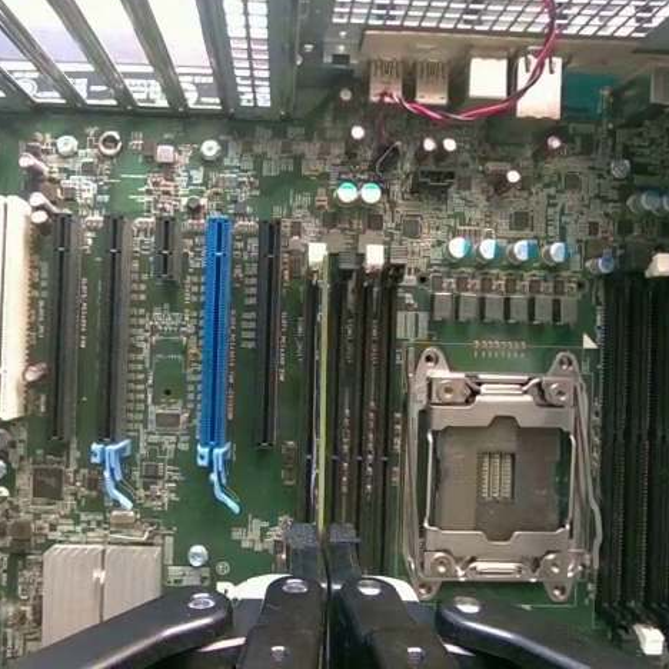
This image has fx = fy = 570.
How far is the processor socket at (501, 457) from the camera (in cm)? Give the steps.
Actual size ≈ 8.4 cm
Edge pixels: (499, 582), (503, 375)
Size in the image = √((503 - 499)² + (582 - 375)²) = 207 px
Depth = focal length × actual size / size in the image = 570 × 8.4 / 207 = 23.1 cm
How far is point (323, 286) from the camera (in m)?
0.22
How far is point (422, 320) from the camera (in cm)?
23.0
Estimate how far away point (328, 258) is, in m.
0.22
